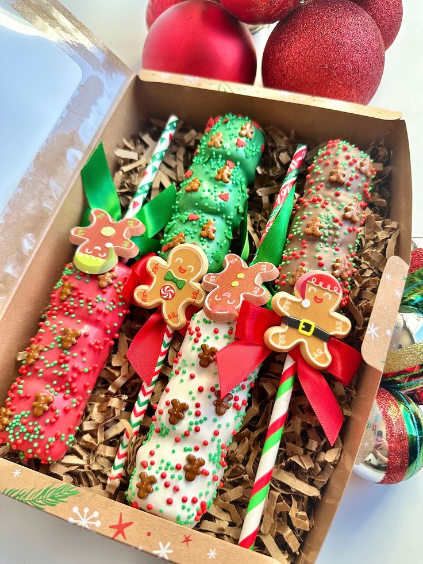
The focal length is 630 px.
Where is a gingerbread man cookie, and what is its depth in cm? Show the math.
Position in the image: (308, 318)
Edges: (303, 357), (323, 272)
Apparent size = √((323 − 303)² + (357 − 272)²) = 87 px
Physical size ≈ 3.5 cm
Depth = focal length × physical size / apparent size = 630 × 3.5 / 87 = 25.3 cm
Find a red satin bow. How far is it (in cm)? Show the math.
Position in the image: (305, 372)
Edges: (235, 336), (345, 385)
Apparent size = √((345 − 235)² + (385 − 336)²) = 120 px
Physical size ≈ 4.8 cm
Depth = focal length × physical size / apparent size = 630 × 4.8 / 120 = 25.2 cm
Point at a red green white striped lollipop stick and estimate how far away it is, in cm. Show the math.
Position in the image: (269, 456)
Edges: (246, 548), (291, 358)
Apparent size = √((291 − 246)² + (548 − 358)²) = 195 px
Physical size ≈ 7.6 cm
Depth = focal length × physical size / apparent size = 630 × 7.6 / 195 = 24.6 cm
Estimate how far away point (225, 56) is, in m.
0.296
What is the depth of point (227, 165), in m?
0.283
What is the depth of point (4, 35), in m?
0.293
